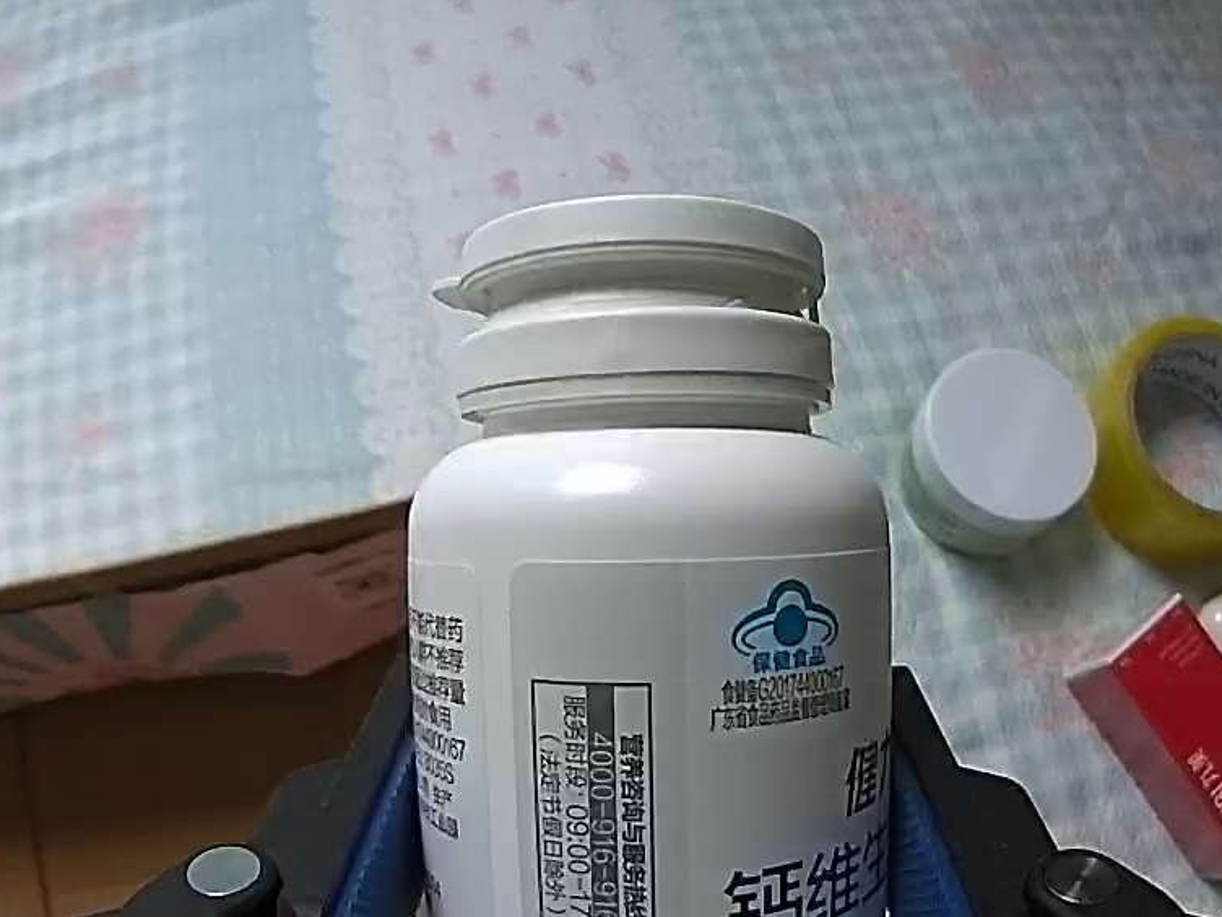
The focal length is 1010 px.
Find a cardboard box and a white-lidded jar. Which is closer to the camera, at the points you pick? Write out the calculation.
Cardboard box: pixel (56, 805), depth ≈ 32.0 cm
White-lidded jar: pixel (652, 578), depth ≈ 8.4 cm
Comparison: 8.4 < 32.0
Closer to the camera: white-lidded jar
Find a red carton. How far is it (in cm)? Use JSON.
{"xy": [1165, 703], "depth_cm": 33.5}
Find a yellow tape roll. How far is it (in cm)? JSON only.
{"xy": [1203, 387], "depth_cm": 42.7}
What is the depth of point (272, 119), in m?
0.472
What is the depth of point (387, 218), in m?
0.450
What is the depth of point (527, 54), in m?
0.499
